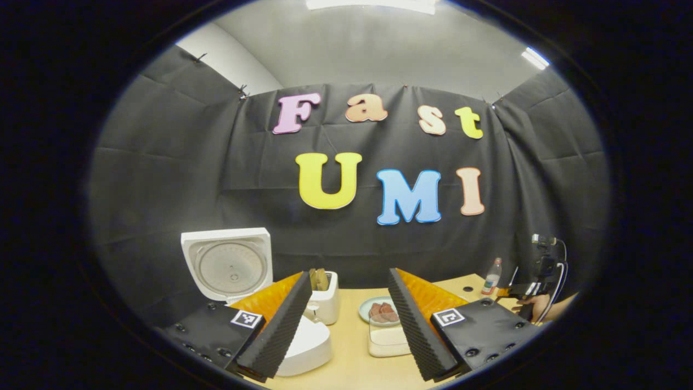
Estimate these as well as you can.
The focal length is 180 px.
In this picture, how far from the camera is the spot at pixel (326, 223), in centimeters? Approximately 90.8 centimeters.
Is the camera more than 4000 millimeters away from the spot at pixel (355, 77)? No.
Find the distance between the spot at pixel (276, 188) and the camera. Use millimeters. Approximately 937 millimeters.
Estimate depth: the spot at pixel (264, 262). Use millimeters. Approximately 465 millimeters.
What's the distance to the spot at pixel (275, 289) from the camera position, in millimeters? Approximately 106 millimeters.
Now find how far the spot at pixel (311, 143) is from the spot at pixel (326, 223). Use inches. Approximately 20.4 inches.
